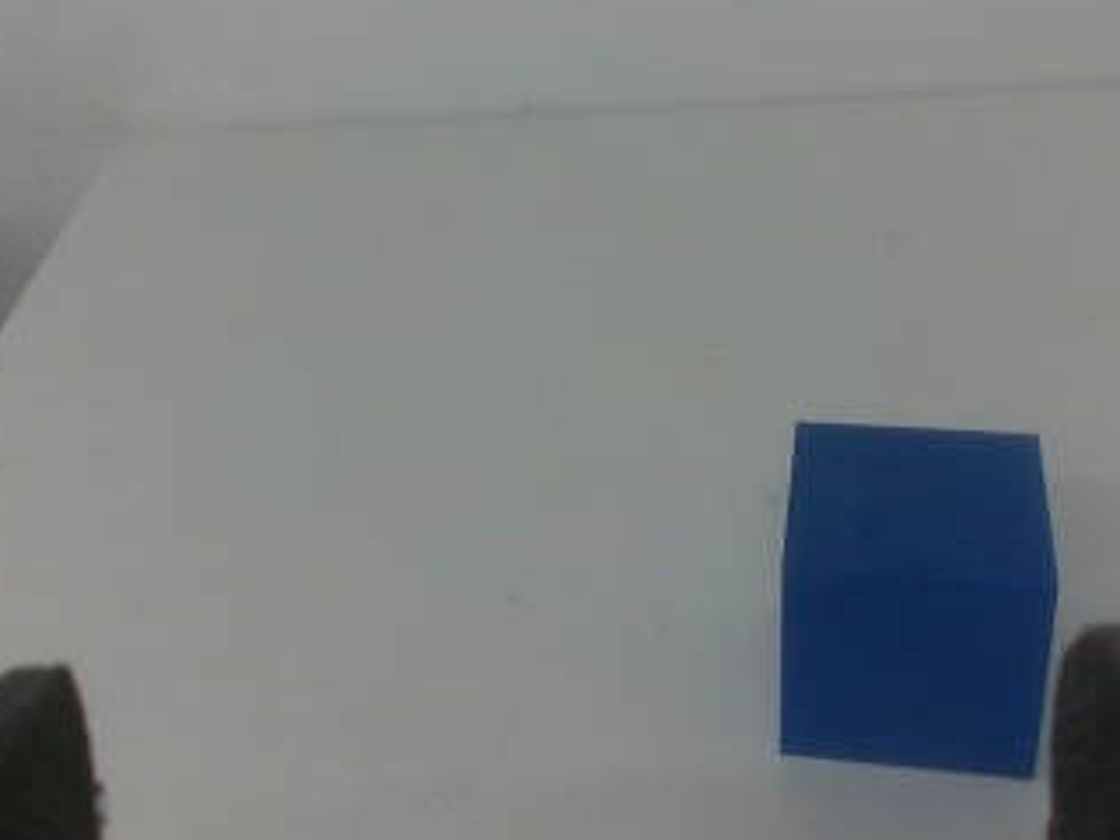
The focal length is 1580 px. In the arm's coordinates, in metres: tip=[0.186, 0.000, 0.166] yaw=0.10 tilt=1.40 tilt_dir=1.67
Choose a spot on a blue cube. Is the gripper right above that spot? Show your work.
Blue cube: at (915, 596)
Spot straight below the gripper: below the picture
Error right in the picture: about 0.064 m
Error up in the picture: about 0.149 m
Picture right, in the arm's axes = (cos(yaw), sin(yaw)) = (cos(0.10), sin(0.10)) = (0.995, 0.100)
Picture up, in the arm's axes = (-sin(yaw), cos(yaw)) = (-0.100, 0.995)
Move = error right * picture right + error up * picture up = 0.064 * (0.995, 0.100) + 0.149 * (-0.100, 0.995) = (0.049, 0.155) m
Goal = tip + move = (0.186, 0.000) + (0.049, 0.155) = (0.235, 0.155) m
Distance to move = sqrt(0.049^2 + 0.155^2) = 0.163 m
Lined up (within 0.02 m)? 0.163 >= 0.02, so no
